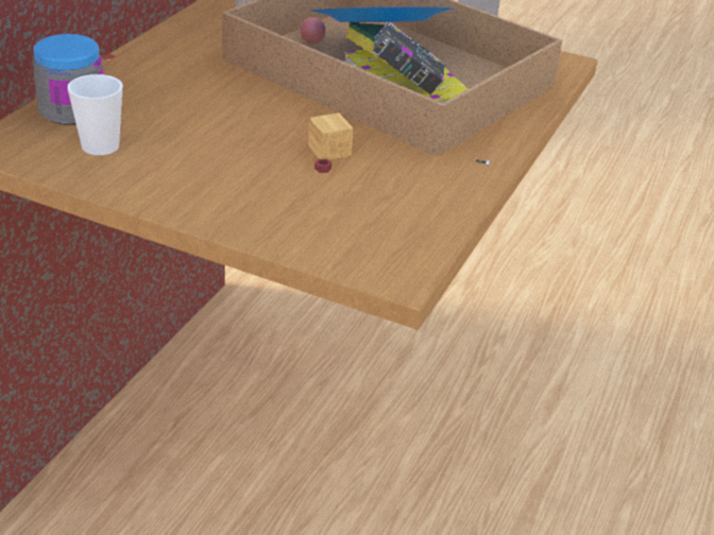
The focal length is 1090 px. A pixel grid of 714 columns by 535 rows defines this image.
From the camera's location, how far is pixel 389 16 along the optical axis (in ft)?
5.08

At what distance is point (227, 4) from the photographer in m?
1.81

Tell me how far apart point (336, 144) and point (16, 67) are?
0.48m

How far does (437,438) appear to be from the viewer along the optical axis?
2.03 meters

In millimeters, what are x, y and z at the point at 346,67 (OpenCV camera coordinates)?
(-14, -272, 1482)

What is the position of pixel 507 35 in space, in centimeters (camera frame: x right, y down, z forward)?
(22.8, -35.1, 164.8)

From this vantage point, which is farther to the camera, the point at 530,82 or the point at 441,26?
the point at 441,26

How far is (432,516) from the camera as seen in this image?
1.88 m

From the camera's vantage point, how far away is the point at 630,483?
1.96 m

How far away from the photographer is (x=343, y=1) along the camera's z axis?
1803 mm

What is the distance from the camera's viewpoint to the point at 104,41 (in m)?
1.71

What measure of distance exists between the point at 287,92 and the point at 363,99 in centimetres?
13.7

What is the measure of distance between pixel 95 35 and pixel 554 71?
27.49 inches

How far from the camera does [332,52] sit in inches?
66.08

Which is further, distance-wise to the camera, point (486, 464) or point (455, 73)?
point (486, 464)

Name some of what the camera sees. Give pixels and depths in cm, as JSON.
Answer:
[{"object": "cube", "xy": [330, 136], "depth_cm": 139.9}, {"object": "jar", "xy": [61, 70], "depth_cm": 140.5}, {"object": "ball", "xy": [312, 30], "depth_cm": 167.3}, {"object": "plate", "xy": [381, 14], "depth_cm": 154.4}]

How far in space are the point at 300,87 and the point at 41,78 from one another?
1.161 ft
